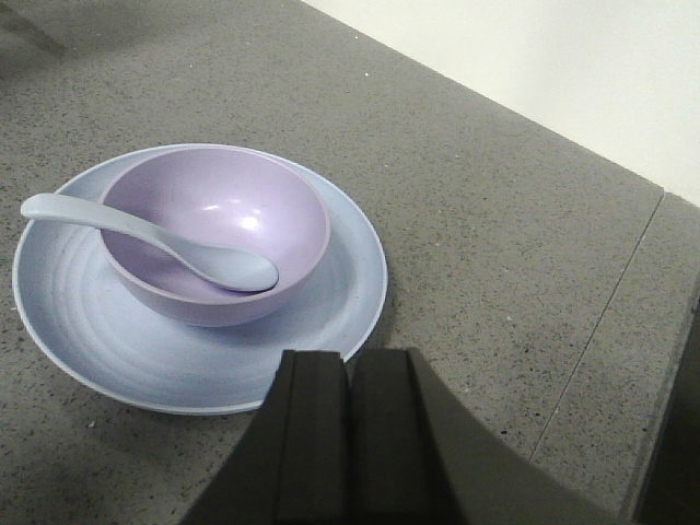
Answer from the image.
(1) How far is the spot at (84,71) from me, looking through this camera? Use centimeters. Round it. Say it as you would aloud.
Solution: Fifty-one centimetres
(2) How far is the spot at (377,24) from me, looking through this camera? Use centimeters. Round it. Say it as you would aloud.
Solution: Sixty-nine centimetres
(3) How far is the spot at (54,63) from me, looking through this camera? Use centimeters. Round it. Say it as you would aloud.
Solution: Fifty-one centimetres
(4) How far is the spot at (431,254) from me, looking through this camera? Use centimeters. Round it. Say it as you would aloud.
Solution: Forty-three centimetres
(5) How far is the spot at (359,374) from me, looking through this camera? Use centimeters. Round it. Say it as you would aloud.
Solution: Ten centimetres
